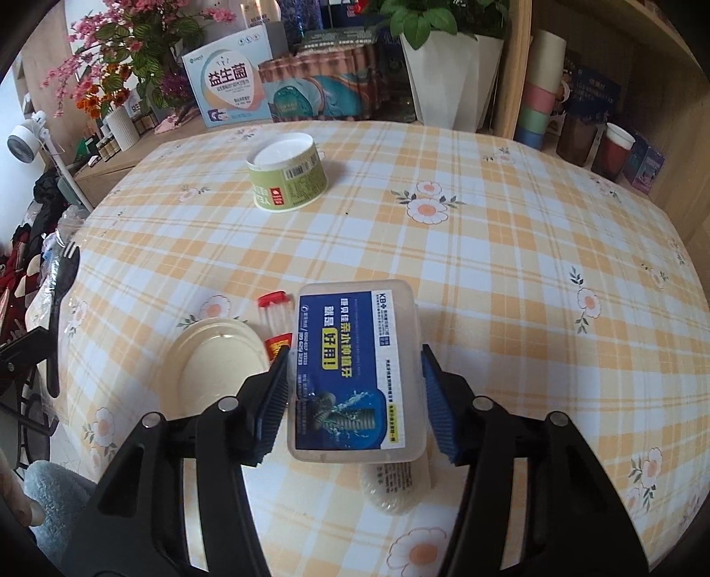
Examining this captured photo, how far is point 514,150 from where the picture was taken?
32.2 centimetres

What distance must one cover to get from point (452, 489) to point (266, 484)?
0.111 meters

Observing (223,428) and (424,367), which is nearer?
(223,428)

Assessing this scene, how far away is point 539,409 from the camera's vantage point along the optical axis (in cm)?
13.7

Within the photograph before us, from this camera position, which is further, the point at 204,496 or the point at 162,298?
the point at 162,298

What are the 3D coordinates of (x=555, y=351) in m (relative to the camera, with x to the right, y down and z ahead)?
(0.147, 0.050, 0.158)

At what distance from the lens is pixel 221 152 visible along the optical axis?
1.253 ft

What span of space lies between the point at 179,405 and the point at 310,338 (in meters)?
0.138

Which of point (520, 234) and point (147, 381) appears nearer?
point (147, 381)

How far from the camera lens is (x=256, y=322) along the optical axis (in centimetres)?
19.3

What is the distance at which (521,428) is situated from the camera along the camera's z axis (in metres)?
0.065

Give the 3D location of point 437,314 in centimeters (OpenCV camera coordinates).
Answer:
(5.7, 2.1, 18.6)

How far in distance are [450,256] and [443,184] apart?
4.10 inches

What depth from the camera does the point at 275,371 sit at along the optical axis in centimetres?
9.7

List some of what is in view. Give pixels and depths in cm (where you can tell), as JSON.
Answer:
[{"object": "green paper bowl", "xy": [289, 173], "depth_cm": 23.7}, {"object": "small clear cup", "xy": [395, 488]}, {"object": "blue label", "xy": [355, 369], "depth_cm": 10.2}, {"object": "red-capped tube", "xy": [275, 315], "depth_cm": 19.5}, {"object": "cream round lid", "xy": [218, 364], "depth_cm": 17.5}]

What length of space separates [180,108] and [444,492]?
116.7cm

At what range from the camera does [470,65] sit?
28.0 centimetres

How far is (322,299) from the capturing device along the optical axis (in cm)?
11.9
